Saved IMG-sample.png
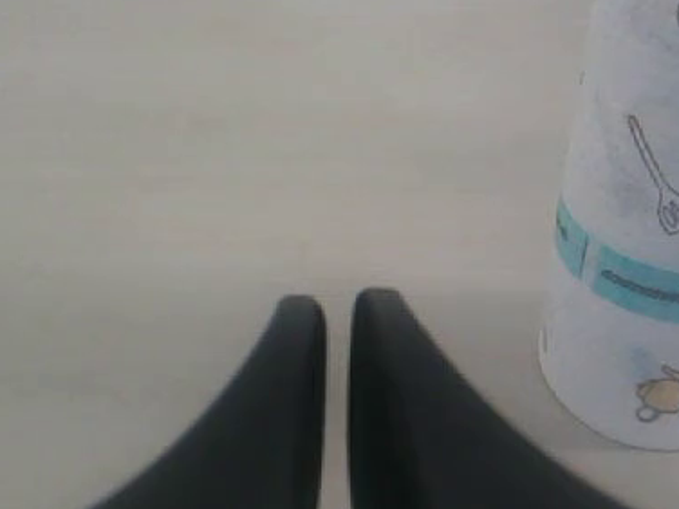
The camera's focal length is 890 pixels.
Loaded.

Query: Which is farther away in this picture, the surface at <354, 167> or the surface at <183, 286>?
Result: The surface at <354, 167>.
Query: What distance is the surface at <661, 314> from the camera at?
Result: 11.4 inches.
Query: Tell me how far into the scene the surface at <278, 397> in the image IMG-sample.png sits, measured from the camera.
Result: 3.5 inches.
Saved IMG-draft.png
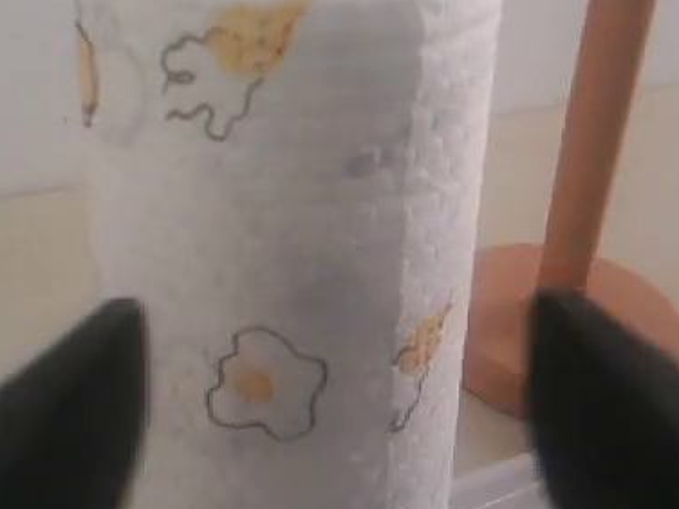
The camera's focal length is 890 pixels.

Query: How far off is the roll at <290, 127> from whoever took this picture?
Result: 5.5 inches.
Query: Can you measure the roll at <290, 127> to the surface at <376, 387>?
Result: 2.2 inches.
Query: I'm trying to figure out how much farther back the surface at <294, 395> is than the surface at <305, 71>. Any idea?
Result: 1.2 inches.
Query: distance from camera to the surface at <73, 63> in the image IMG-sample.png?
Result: 21.9 inches.
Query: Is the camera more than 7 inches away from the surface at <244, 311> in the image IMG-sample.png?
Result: Yes.
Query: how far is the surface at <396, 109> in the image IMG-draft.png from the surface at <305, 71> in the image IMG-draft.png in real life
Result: 0.7 inches.
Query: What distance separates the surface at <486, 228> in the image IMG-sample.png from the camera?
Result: 16.6 inches.
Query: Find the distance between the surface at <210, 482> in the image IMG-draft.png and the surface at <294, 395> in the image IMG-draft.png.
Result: 1.0 inches.
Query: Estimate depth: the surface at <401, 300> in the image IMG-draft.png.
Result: 6.4 inches.
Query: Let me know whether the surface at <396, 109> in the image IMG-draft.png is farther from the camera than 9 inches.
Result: No.
